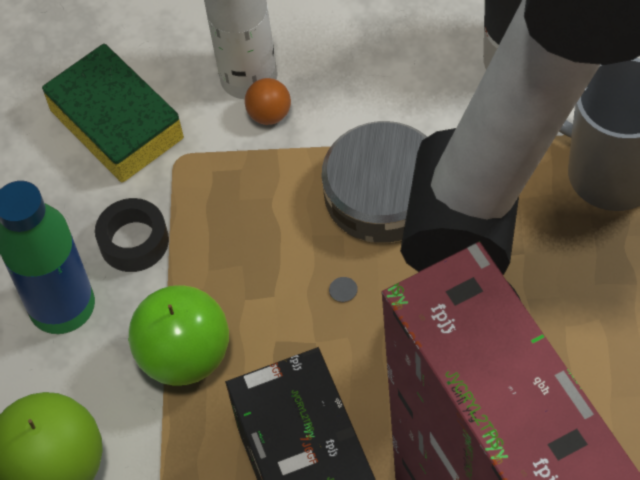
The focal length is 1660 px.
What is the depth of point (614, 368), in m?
1.10
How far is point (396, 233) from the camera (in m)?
1.15
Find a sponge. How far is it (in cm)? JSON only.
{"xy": [113, 112], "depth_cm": 119.7}
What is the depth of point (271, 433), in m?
1.00
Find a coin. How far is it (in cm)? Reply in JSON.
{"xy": [343, 289], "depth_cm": 114.1}
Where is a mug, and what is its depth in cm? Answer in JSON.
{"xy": [603, 151], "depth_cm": 110.3}
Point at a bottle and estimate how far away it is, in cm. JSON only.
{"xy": [43, 260], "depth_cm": 106.0}
